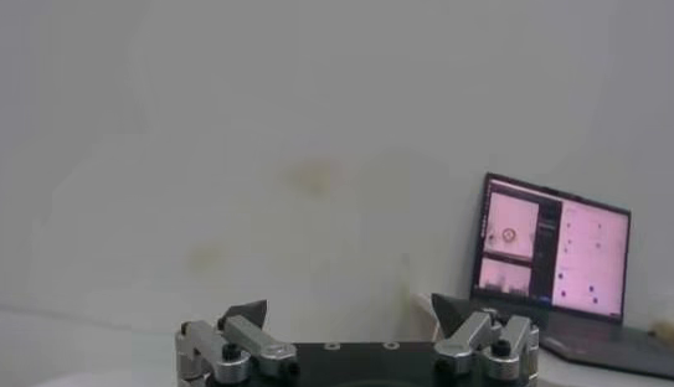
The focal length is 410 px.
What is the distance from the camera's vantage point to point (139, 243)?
68.7cm

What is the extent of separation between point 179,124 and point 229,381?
0.639 meters

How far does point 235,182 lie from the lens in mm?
724

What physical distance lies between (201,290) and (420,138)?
494mm

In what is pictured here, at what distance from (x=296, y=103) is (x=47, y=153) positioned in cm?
42.0

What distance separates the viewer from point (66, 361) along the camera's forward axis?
0.528m

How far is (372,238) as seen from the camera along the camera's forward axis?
776 mm

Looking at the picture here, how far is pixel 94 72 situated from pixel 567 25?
925mm

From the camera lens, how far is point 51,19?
673 millimetres

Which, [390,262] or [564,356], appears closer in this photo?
[564,356]

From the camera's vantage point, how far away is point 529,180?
851 millimetres

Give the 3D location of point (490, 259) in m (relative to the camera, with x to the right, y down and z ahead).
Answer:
(0.299, 0.129, 0.792)

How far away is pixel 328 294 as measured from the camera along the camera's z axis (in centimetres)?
75.5

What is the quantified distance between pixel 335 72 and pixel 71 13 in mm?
452

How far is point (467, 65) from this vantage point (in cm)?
82.5

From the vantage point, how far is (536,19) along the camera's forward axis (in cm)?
86.0

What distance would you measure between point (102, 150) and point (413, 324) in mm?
641

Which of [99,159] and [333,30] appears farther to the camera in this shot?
[333,30]

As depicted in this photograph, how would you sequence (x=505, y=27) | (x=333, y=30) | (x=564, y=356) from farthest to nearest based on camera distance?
(x=505, y=27) > (x=333, y=30) > (x=564, y=356)

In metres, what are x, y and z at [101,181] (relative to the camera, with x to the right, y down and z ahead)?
(-0.395, -0.020, 0.678)

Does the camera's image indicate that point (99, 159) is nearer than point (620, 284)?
Yes

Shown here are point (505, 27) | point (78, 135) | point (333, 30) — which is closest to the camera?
point (78, 135)

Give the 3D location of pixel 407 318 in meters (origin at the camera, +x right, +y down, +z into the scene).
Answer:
(0.138, 0.243, 0.789)
